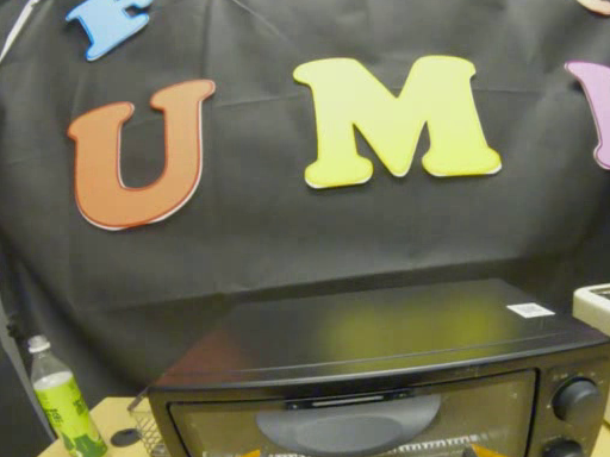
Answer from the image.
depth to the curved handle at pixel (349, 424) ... 0.19 metres
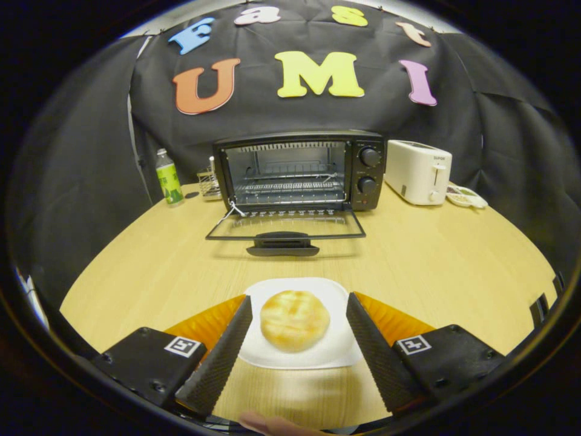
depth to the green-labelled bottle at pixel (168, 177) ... 0.49 metres
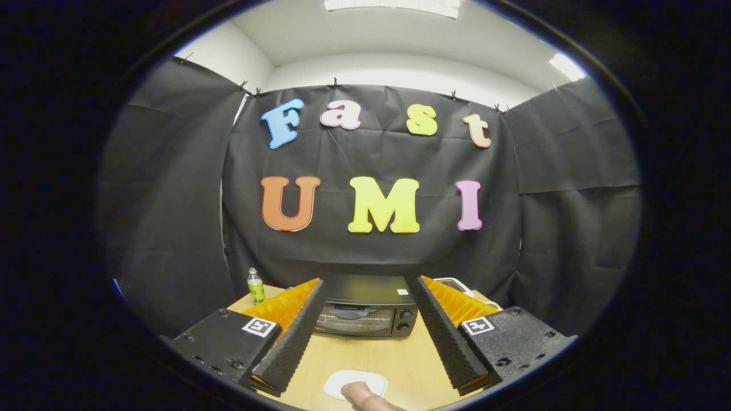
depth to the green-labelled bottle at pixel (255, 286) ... 0.54 metres
